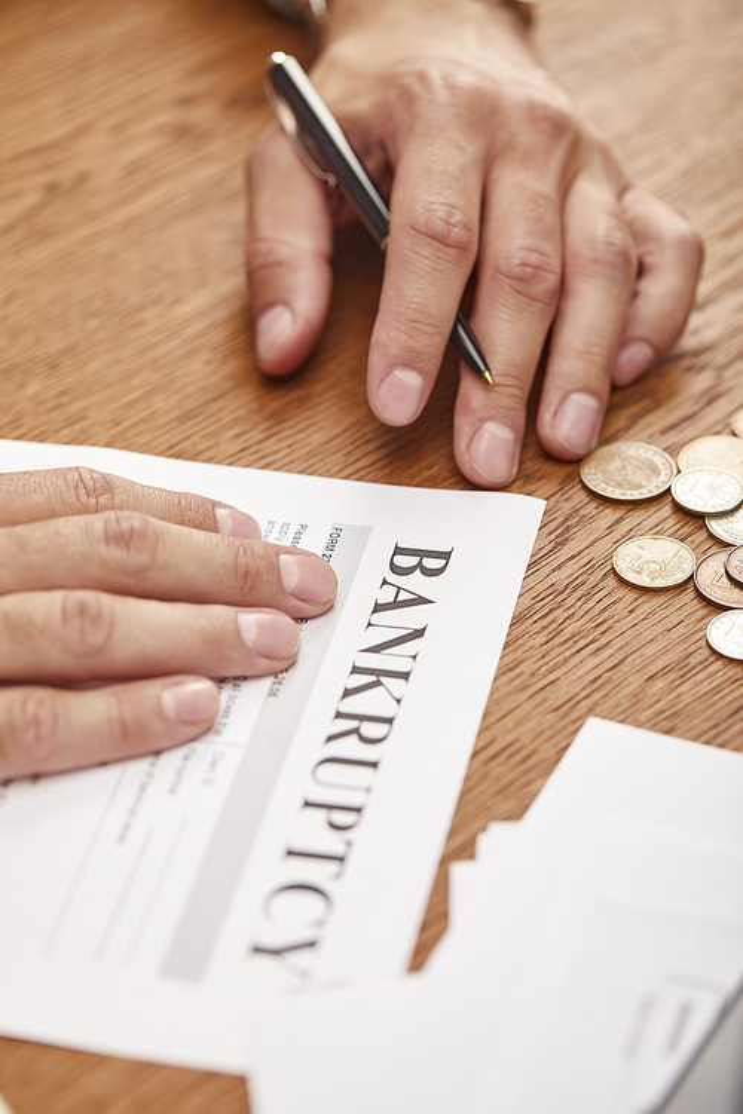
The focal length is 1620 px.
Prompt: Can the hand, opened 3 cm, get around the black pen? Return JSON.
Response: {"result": true}

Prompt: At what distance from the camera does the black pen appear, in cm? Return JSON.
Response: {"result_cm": 45.4}

